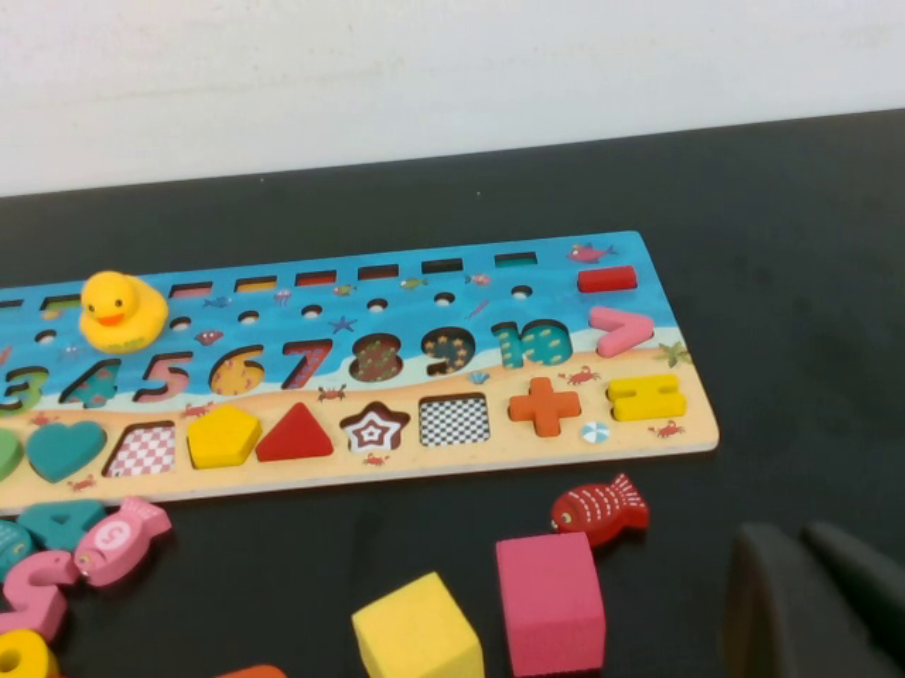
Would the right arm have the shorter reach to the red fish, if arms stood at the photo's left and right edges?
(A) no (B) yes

(B) yes

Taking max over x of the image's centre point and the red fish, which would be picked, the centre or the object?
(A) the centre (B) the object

(B) the object

